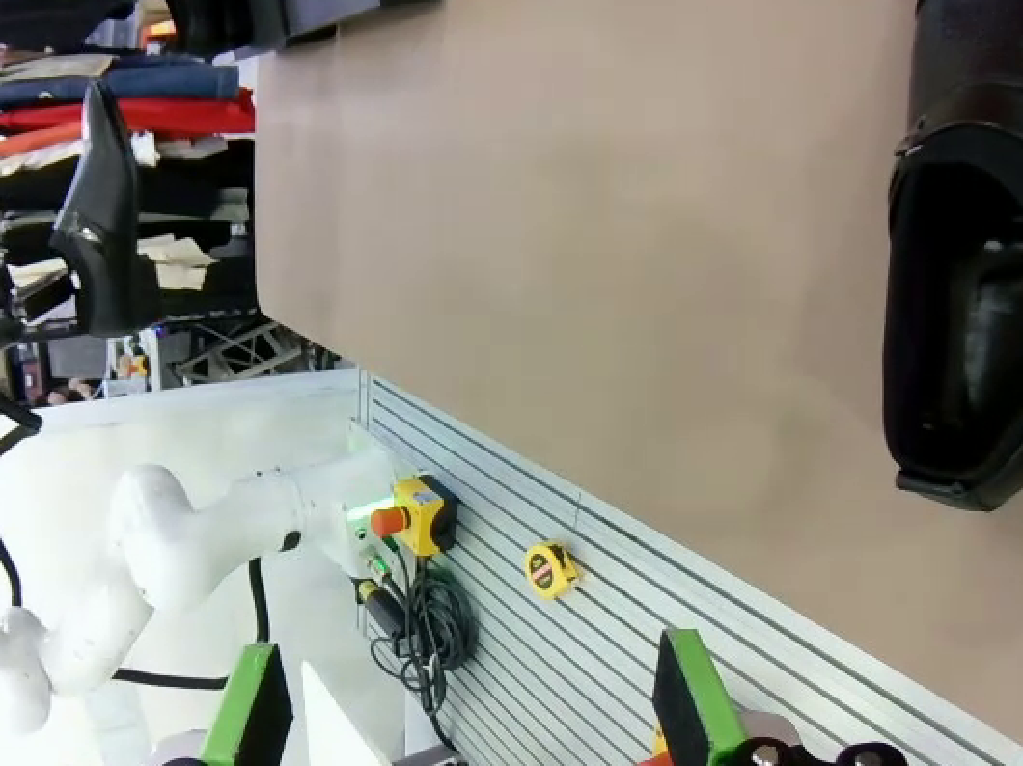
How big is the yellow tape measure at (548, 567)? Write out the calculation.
Actual span ~ 5.7 cm
Edge pixels: (537, 544), (561, 592)
Span in the image = sqrt((561 - 537)**2 + (592 - 544)**2) = 54 px
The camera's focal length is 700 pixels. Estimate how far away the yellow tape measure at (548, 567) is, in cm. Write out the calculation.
Distance = focal length * actual span / span in the image = 700 * 5.7 / 54 = 73.9 cm
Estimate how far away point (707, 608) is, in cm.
57.5
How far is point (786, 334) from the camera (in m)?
0.330
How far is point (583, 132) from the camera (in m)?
0.421
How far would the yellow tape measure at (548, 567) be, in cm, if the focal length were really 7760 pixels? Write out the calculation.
Distance = focal length * actual span / span in the image = 7760 * 5.7 / 54 = 819.1 cm
